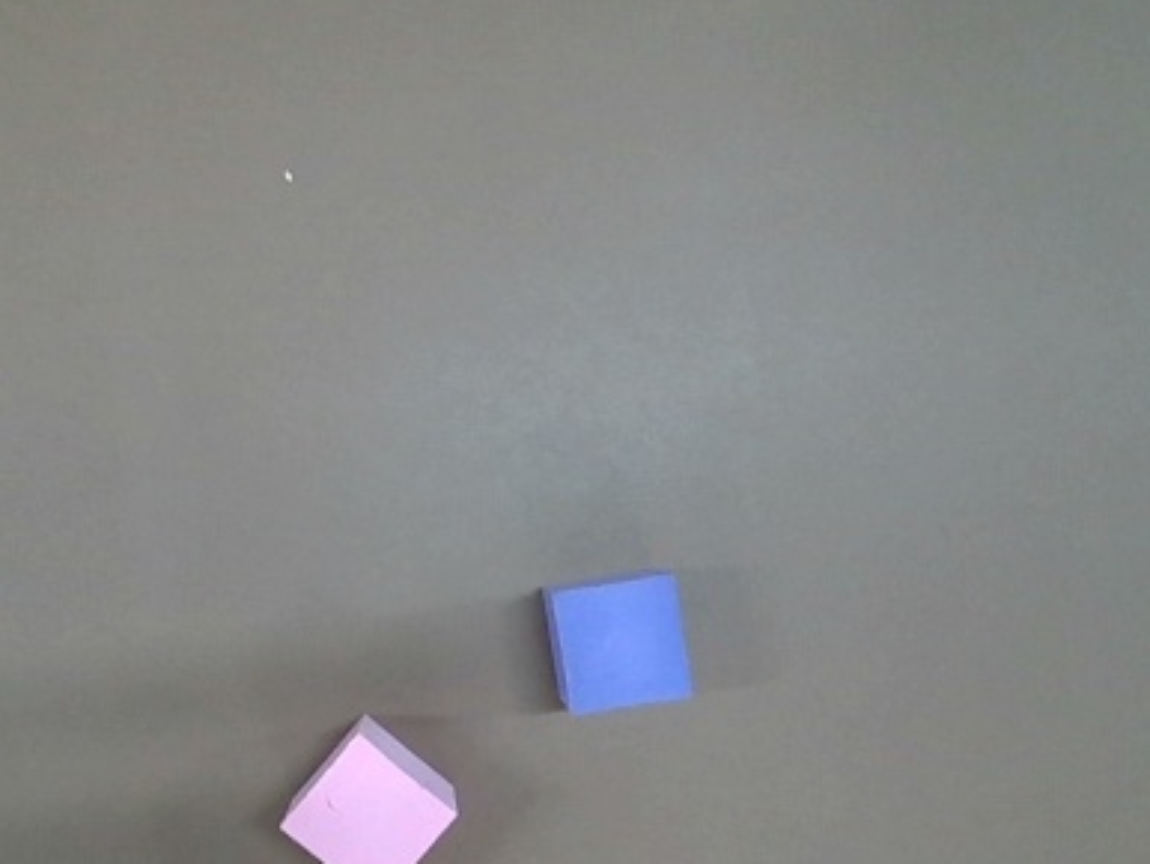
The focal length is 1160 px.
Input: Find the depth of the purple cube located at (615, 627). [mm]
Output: ~546 millimetres.
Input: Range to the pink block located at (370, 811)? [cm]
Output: ~55.0 centimetres.
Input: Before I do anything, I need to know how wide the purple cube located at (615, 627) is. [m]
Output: ~0.062 metres.
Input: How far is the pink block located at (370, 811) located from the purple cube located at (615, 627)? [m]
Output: ~0.146 metres.
